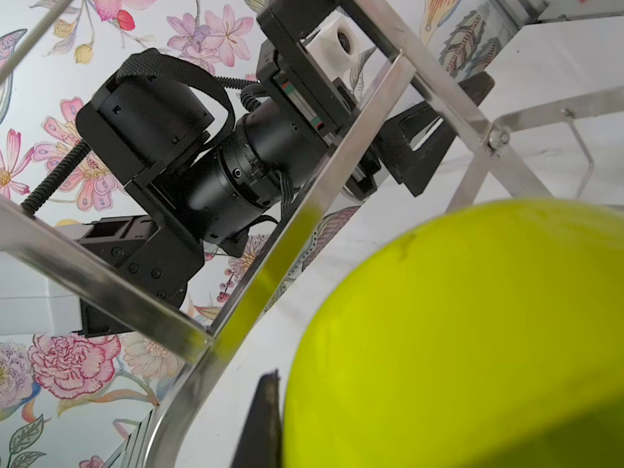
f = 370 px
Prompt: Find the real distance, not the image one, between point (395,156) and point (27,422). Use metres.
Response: 0.708

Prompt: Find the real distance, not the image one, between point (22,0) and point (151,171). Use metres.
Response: 0.337

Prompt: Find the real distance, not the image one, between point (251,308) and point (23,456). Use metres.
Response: 0.720

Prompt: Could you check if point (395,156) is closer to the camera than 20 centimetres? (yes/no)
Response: no

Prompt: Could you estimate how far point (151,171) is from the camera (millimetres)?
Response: 221

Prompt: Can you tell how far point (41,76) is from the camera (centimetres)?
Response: 39.8

